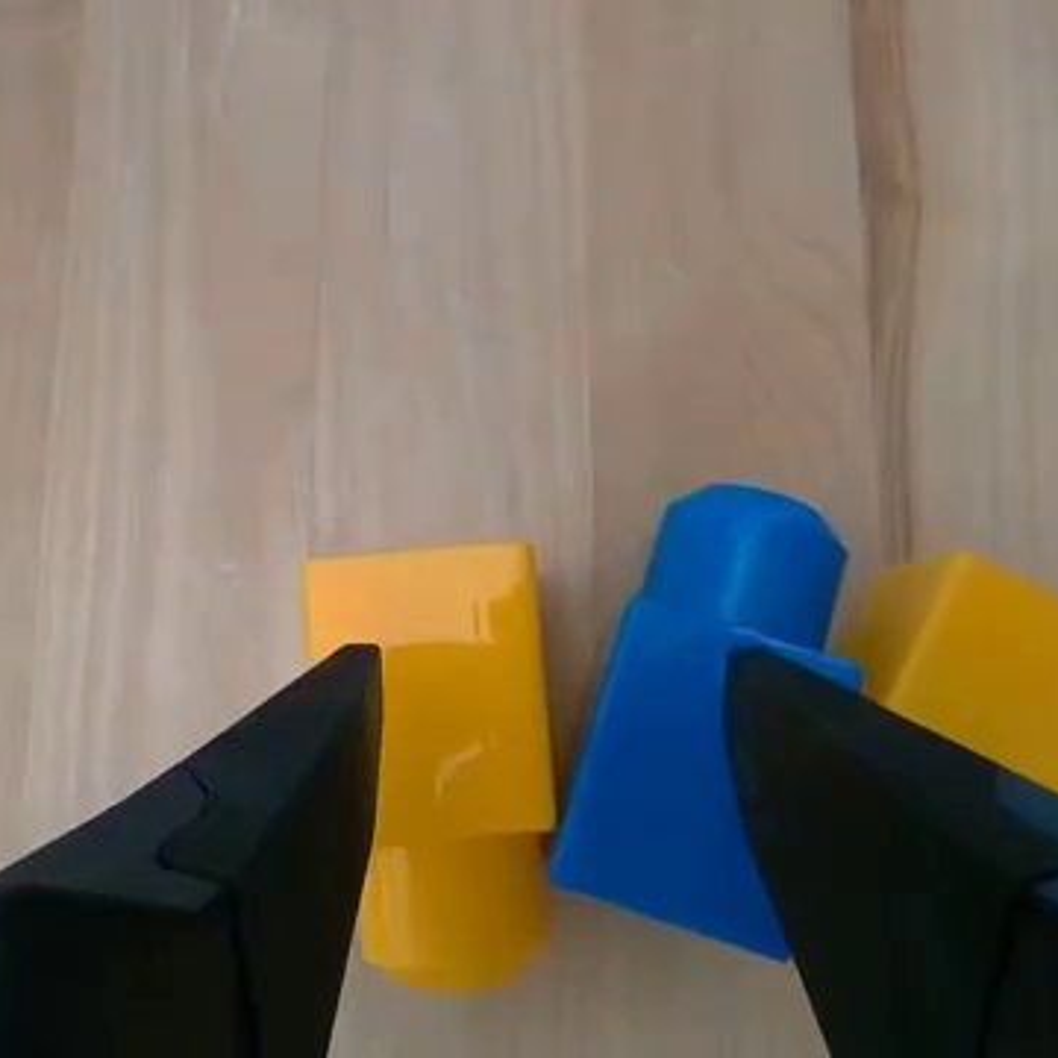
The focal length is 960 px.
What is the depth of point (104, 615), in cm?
15.7
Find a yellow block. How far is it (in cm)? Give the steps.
Position in the image: (442, 739)
Edge pixels: (415, 551), (453, 988)
Size in pixels = √((453 − 415)² + (988 − 551)²) = 439 px
Actual size ≈ 5.6 cm
Depth = focal length × actual size ÷ size in pixels = 960 × 5.6 ÷ 439 = 12.2 cm
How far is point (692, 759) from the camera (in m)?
0.119
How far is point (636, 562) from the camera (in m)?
0.153
